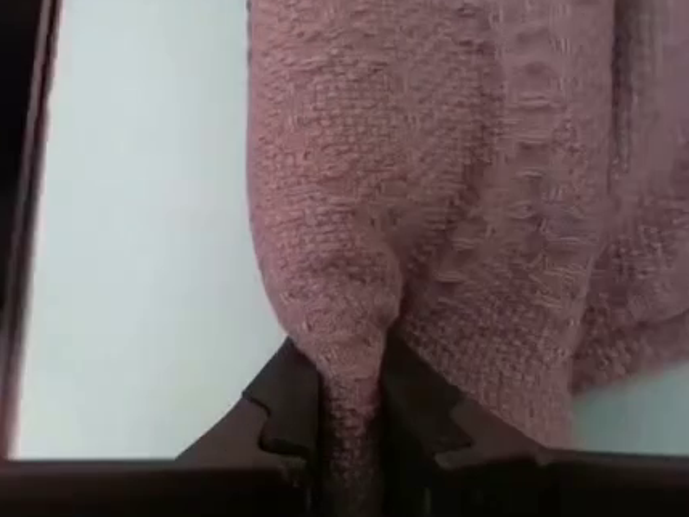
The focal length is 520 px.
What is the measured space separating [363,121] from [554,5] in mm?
53

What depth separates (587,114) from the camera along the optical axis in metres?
0.123

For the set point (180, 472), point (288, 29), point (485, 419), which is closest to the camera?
point (180, 472)

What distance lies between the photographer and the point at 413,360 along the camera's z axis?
0.296ft

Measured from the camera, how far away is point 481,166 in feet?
0.390

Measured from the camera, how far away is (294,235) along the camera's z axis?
0.318 feet

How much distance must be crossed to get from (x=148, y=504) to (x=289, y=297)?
61 mm

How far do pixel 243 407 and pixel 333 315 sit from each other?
0.085 ft

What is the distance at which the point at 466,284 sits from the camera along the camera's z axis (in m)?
0.120

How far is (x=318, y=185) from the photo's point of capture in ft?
0.326

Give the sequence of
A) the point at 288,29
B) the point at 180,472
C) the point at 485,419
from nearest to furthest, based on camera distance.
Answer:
1. the point at 180,472
2. the point at 485,419
3. the point at 288,29

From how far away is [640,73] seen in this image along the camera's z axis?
0.132 meters

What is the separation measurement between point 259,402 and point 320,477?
20mm

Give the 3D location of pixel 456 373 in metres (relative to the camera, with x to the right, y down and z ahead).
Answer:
(0.024, 0.025, 0.117)

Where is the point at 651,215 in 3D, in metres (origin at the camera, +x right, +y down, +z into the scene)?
(0.074, -0.010, 0.137)

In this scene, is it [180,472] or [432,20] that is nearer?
[180,472]

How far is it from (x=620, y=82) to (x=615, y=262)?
0.043 m

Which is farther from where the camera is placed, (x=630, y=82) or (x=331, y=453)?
(x=630, y=82)

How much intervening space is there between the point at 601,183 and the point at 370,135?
0.058 meters

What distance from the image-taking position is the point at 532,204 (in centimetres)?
12.2

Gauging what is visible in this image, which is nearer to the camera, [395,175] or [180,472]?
[180,472]

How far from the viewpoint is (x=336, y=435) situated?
0.084 m

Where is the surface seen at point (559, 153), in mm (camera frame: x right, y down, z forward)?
(47, -23, 121)
